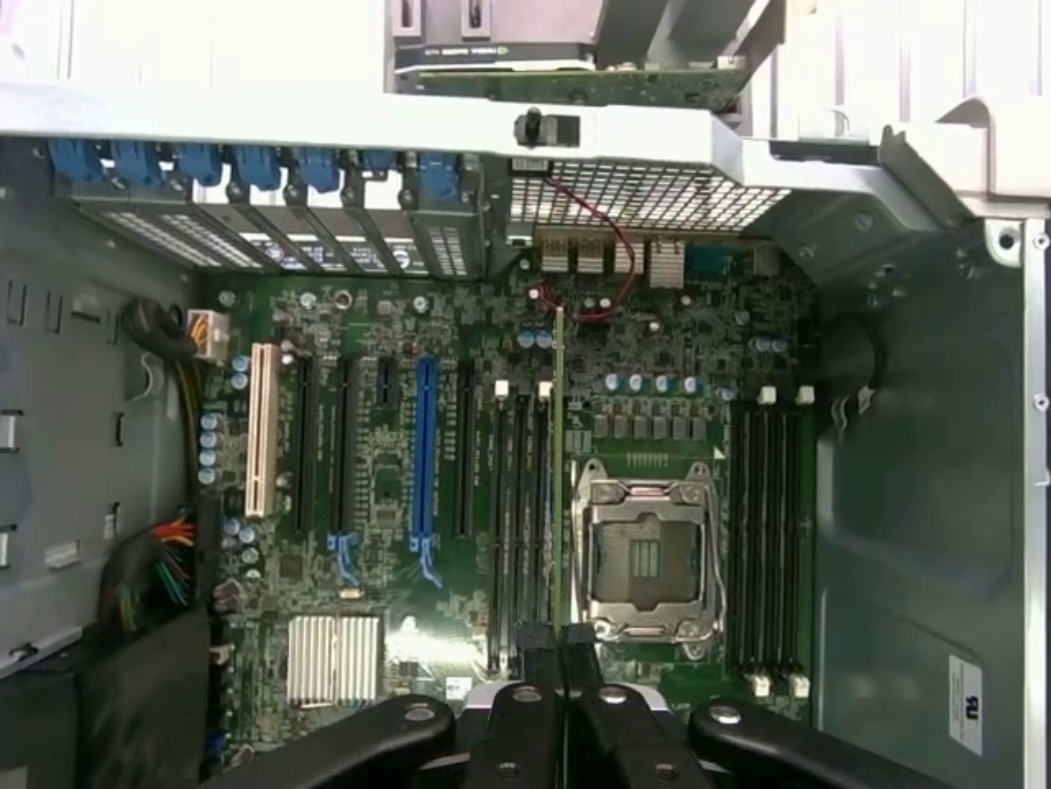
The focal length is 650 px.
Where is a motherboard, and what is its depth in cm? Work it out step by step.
Location: (447, 464)
Edge pixels: (226, 519), (811, 482)
Apparent size = √((811 - 226)² + (519 - 482)²) = 586 px
Real size ≈ 30.5 cm
Distance = focal length · real size / apparent size = 650 · 30.5 / 586 = 33.8 cm
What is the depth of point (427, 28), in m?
0.35
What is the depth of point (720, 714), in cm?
9.2
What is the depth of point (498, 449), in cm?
33.7
